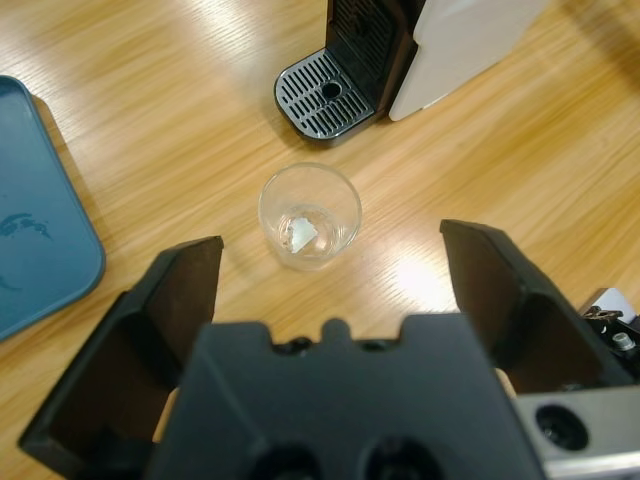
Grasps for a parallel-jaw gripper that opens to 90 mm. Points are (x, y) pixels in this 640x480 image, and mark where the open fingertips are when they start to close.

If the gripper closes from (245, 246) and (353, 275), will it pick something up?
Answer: No

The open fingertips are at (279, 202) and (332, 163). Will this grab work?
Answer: No

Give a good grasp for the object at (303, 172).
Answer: [[254, 195], [365, 210]]

